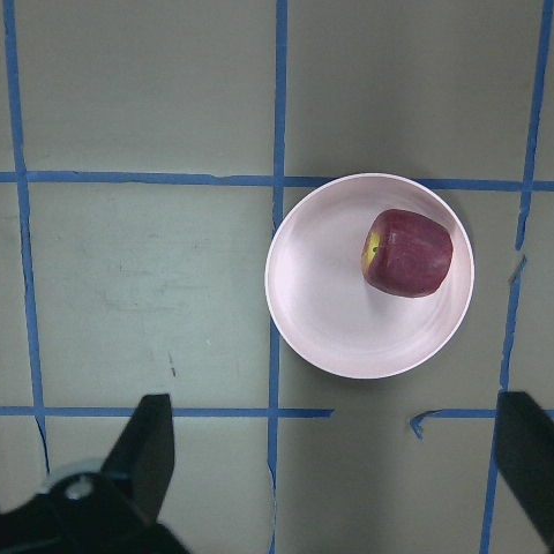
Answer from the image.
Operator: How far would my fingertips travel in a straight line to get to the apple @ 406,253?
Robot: roughly 30 cm
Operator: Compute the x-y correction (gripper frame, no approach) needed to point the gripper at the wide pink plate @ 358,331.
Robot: 4 cm to the right and 10 cm down
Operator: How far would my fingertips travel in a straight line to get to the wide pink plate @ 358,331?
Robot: roughly 38 cm
